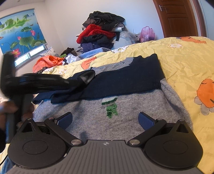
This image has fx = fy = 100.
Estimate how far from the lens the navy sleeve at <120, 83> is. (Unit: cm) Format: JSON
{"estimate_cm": 21.9}
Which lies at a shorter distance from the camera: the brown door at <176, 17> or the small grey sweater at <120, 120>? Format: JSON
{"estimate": "small grey sweater"}
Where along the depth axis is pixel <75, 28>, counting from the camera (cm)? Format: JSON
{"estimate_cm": 209.6}
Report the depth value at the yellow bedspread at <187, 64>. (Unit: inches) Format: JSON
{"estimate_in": 7.5}
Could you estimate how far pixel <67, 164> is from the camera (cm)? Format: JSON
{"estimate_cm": 3.5}
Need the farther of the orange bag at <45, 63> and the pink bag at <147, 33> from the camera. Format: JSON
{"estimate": "pink bag"}
